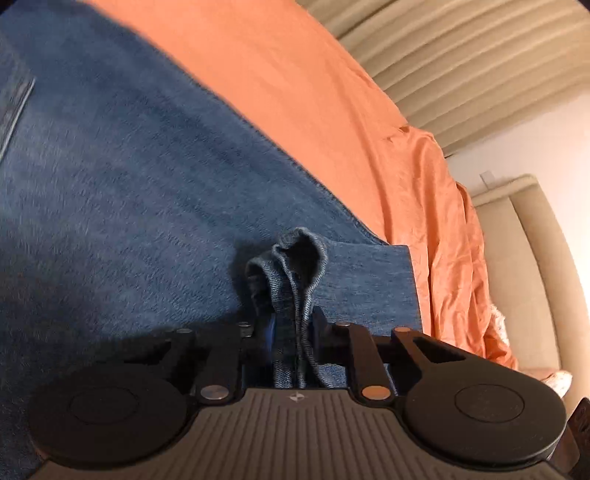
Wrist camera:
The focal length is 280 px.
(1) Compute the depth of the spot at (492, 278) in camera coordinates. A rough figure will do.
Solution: 1.25 m
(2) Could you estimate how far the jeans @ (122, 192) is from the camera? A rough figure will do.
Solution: 0.12 m
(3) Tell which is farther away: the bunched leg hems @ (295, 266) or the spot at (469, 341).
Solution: The spot at (469, 341)
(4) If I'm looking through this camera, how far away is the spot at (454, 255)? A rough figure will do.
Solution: 0.60 m
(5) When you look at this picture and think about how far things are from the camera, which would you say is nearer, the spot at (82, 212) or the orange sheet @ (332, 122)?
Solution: The spot at (82, 212)
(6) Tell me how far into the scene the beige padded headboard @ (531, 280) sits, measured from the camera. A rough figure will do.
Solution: 1.11 m
